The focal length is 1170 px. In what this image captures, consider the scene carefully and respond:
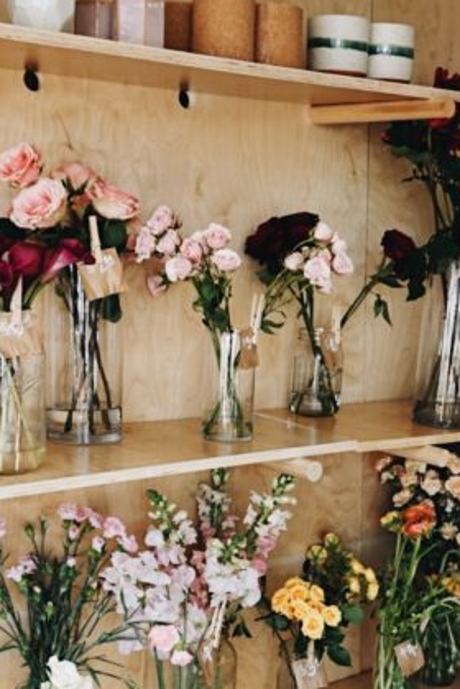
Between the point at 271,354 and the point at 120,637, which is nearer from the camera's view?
the point at 120,637

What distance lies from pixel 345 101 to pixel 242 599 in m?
1.02

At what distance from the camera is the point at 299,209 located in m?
2.53

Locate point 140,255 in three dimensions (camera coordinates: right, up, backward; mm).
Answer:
(-153, 150, -2069)

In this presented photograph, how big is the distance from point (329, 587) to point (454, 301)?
25.7 inches

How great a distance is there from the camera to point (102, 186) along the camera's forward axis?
1985 millimetres

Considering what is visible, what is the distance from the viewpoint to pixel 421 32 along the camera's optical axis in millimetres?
2737

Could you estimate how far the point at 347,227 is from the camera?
2619 mm

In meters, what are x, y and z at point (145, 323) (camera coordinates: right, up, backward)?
(-0.16, 0.04, -2.26)

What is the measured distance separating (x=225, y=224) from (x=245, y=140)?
0.17m

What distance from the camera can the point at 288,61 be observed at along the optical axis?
7.05ft

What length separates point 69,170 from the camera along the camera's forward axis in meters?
2.06

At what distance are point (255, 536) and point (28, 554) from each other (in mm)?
428

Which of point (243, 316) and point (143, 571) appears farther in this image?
point (243, 316)

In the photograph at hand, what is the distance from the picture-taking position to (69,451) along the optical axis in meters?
1.98

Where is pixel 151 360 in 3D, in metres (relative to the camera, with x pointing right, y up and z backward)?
(-0.15, -0.03, -2.28)

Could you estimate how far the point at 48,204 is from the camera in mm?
1814

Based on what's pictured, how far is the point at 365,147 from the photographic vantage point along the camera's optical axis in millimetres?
2628

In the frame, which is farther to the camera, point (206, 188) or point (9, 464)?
point (206, 188)

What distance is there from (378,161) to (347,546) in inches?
34.7

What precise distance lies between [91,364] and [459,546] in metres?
0.93
